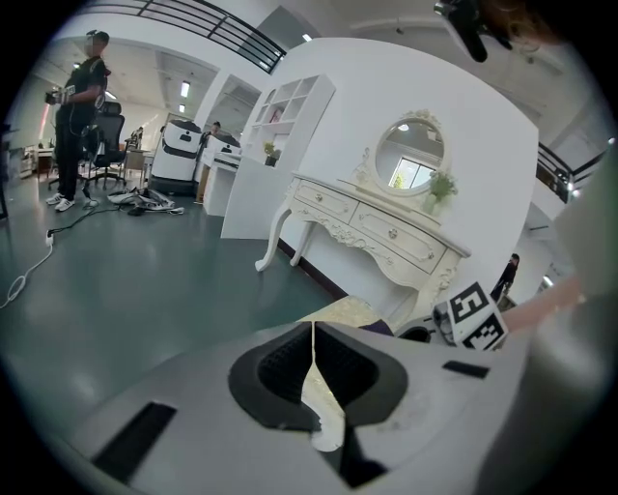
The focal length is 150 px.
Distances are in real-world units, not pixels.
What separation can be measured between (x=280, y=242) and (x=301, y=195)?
2.874 ft

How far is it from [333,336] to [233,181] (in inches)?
75.34

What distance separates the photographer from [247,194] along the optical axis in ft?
3.974

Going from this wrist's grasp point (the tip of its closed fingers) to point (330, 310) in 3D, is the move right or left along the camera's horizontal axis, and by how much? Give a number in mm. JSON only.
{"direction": "right", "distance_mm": 48}

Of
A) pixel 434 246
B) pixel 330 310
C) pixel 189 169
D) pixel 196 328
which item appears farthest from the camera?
pixel 189 169

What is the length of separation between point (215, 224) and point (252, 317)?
1.197 m

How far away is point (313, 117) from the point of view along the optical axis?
1.175 m

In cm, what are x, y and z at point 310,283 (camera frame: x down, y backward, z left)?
(31.3, -122.6, -0.8)

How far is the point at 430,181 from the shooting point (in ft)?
2.180

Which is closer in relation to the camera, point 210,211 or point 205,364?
point 205,364

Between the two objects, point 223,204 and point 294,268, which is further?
point 223,204

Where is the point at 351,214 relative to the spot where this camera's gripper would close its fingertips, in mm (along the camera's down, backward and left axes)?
(-209, -544, -186)

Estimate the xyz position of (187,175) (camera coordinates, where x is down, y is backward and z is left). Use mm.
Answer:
(-1089, -1683, 1839)

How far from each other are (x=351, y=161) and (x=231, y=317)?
1.339 m

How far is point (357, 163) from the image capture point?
1.013 m

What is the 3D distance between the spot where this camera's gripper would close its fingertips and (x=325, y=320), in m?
0.248

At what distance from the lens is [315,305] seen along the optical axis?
1.010 meters

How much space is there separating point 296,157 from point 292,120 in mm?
376

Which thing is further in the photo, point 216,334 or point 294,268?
point 294,268

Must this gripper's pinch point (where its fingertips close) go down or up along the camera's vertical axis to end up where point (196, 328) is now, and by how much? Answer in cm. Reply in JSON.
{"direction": "down", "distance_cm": 30.6}

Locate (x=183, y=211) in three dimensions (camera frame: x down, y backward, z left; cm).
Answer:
(-42.3, -136.1, 146.5)

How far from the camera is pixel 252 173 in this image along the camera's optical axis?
3.734ft

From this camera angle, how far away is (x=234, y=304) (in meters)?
0.724

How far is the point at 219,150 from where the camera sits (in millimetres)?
1761

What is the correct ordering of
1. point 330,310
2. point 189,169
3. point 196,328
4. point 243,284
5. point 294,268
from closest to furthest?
point 330,310 → point 196,328 → point 243,284 → point 294,268 → point 189,169

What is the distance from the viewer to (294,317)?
2.744 ft

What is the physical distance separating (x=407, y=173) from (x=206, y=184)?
7.497ft
